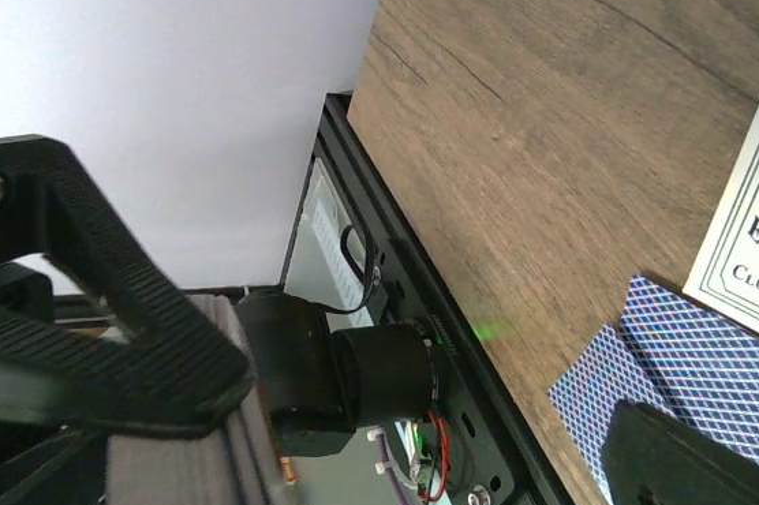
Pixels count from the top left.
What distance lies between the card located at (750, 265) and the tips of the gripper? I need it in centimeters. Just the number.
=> 13
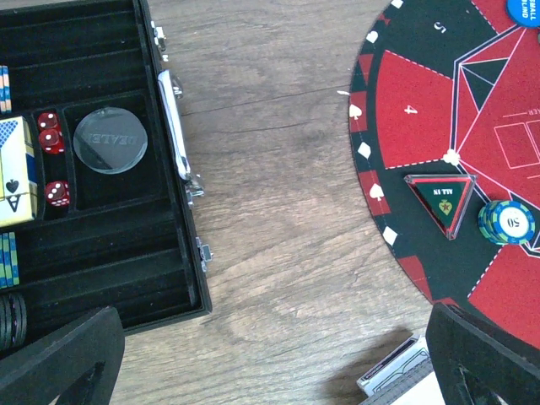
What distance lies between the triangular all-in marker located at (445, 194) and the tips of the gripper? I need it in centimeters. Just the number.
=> 27
